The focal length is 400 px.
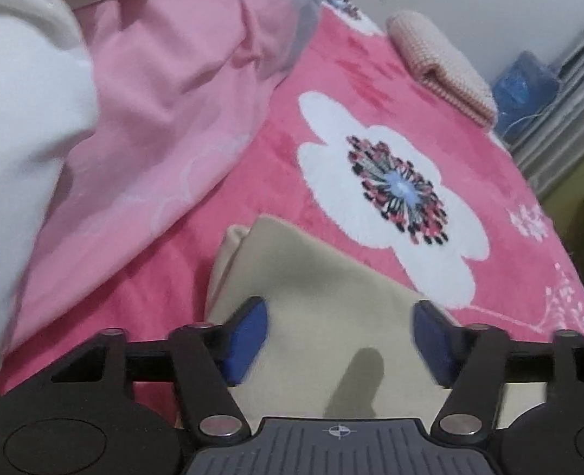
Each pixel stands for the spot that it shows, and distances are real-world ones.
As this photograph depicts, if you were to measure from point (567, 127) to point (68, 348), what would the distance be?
1.871 meters

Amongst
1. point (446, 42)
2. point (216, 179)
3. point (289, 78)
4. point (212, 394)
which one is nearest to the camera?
point (212, 394)

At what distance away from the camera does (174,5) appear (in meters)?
0.186

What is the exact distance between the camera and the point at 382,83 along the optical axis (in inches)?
22.63

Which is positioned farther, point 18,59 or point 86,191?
point 86,191

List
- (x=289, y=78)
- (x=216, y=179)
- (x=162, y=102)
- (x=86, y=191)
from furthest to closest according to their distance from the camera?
1. (x=289, y=78)
2. (x=216, y=179)
3. (x=162, y=102)
4. (x=86, y=191)

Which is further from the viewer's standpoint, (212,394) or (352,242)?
(352,242)

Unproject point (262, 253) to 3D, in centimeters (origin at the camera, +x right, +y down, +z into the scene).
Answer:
(-1.1, 0.6, 15.6)

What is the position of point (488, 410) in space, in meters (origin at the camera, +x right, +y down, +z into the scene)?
(0.034, 0.032, 0.062)

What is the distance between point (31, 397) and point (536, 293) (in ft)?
1.557

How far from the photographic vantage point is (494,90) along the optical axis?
1.584 metres

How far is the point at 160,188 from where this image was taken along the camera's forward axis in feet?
0.583

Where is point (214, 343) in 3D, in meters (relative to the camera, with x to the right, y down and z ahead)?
(-0.020, 0.027, 0.102)

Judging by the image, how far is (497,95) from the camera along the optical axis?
1.569m

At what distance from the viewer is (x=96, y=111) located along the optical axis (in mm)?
110

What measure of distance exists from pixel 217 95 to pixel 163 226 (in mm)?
86

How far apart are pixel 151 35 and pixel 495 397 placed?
0.198 meters

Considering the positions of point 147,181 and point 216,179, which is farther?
point 216,179

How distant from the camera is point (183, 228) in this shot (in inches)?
8.00

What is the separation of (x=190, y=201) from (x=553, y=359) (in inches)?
6.31

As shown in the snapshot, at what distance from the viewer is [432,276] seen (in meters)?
0.318

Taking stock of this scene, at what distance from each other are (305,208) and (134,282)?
5.22 inches

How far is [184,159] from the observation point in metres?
0.193
